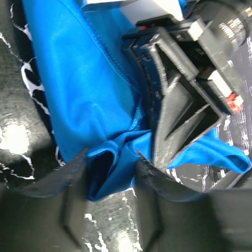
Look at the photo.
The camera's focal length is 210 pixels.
Which is closer to where the photo was taken from, the point at (202,13) or the point at (159,34)?
[a] the point at (202,13)
[b] the point at (159,34)
-> [b] the point at (159,34)
Estimate depth: the napkin @ (109,165).
[a] 8.3 cm
[b] 13.9 cm
-> [b] 13.9 cm
Quick check: how far is the napkin @ (109,165) from the point at (159,34)?
[a] 5.5 cm
[b] 25.8 cm
[c] 15.4 cm
[d] 9.2 cm
-> [d] 9.2 cm
Tell me how much more distant the point at (204,104) is than the point at (24,38).
[a] 1.4 cm
[b] 2.7 cm
-> [b] 2.7 cm
Could you estimate how far the point at (169,129) is from the camera?
[a] 4.5 cm
[b] 8.8 cm
[c] 17.2 cm
[d] 33.6 cm
-> [c] 17.2 cm
Report the depth value at the point at (98,181).
[a] 13.6 cm
[b] 21.6 cm
[c] 54.5 cm
[d] 34.3 cm
-> [a] 13.6 cm
